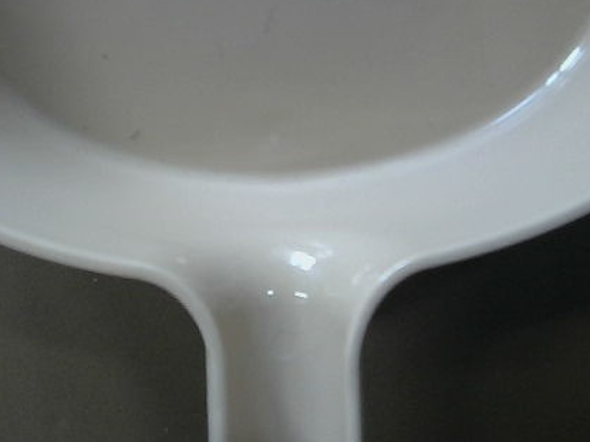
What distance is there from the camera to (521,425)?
0.200m

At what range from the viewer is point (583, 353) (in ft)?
0.651

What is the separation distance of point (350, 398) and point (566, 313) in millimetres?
92

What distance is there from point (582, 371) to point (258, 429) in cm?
11.2

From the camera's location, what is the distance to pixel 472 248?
0.467ft

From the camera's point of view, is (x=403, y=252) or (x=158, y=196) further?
(x=158, y=196)

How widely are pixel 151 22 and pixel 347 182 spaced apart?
6.9 cm

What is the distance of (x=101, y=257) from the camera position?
13.8cm

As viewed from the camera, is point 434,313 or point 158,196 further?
point 434,313

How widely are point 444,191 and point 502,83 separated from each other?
0.039m

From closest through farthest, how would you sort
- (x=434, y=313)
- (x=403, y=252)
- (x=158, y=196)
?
(x=403, y=252)
(x=158, y=196)
(x=434, y=313)

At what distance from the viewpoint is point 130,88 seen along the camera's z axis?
6.95 inches

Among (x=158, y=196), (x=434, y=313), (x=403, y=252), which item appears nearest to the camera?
(x=403, y=252)

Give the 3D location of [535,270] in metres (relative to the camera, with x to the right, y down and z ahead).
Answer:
(0.067, 0.014, 0.194)

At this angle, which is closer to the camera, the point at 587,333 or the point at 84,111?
the point at 84,111

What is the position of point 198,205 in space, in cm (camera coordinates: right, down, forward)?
(-2.4, -0.4, 16.5)

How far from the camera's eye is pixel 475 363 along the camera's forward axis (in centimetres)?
19.7

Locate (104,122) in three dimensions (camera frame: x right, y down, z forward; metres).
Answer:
(-0.052, -0.027, 0.177)

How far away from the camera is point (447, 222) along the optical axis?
15.3 centimetres

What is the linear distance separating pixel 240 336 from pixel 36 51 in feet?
0.328

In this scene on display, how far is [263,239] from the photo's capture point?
15.2cm

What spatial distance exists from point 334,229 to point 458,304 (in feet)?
0.189

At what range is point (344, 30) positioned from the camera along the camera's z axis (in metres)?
0.177
